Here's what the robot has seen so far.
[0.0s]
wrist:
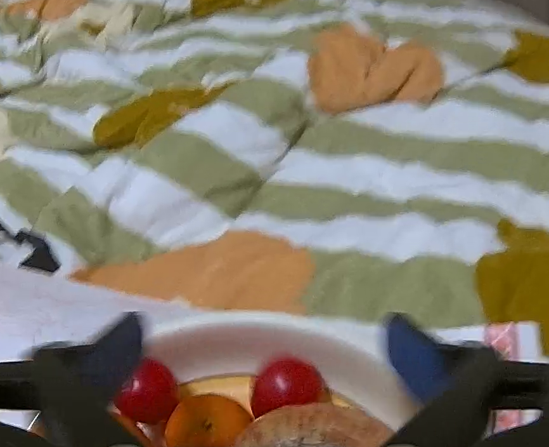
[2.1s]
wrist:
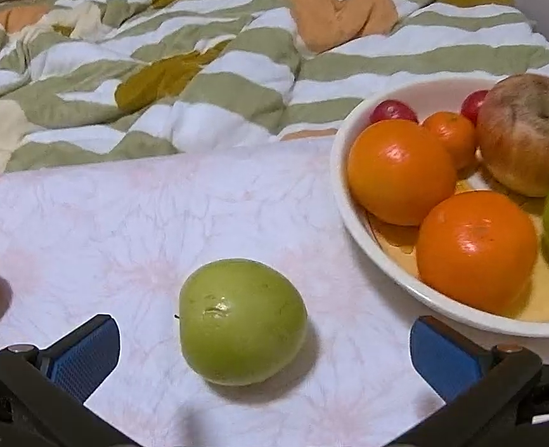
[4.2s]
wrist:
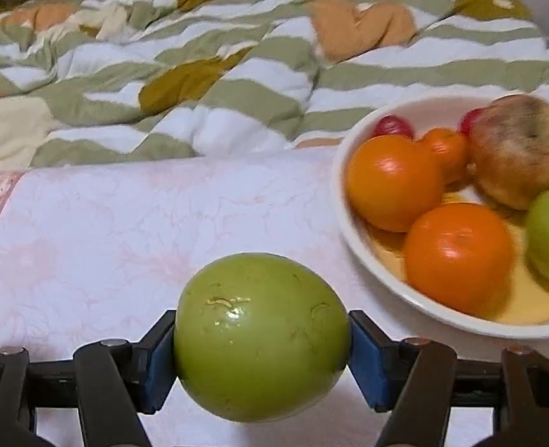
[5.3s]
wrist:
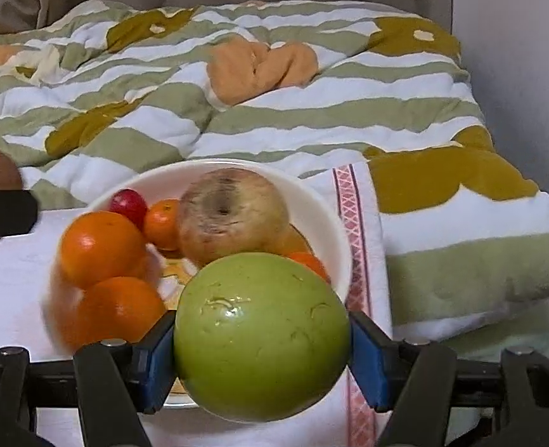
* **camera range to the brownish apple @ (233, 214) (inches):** 11
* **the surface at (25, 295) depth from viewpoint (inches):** 13
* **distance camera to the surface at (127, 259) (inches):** 11
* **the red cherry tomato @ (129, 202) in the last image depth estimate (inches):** 13
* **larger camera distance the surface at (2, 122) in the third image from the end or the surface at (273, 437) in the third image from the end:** surface at (2, 122) in the third image from the end
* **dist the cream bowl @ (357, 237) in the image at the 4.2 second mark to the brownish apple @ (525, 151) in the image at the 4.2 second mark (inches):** 4
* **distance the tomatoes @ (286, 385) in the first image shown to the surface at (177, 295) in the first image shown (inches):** 10
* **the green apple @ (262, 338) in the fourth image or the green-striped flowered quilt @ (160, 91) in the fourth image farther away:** green-striped flowered quilt
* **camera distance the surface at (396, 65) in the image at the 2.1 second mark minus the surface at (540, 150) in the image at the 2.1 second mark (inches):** 20
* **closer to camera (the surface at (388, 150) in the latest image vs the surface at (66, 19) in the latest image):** surface at (388, 150) in the latest image
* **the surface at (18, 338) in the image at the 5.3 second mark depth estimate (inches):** 12
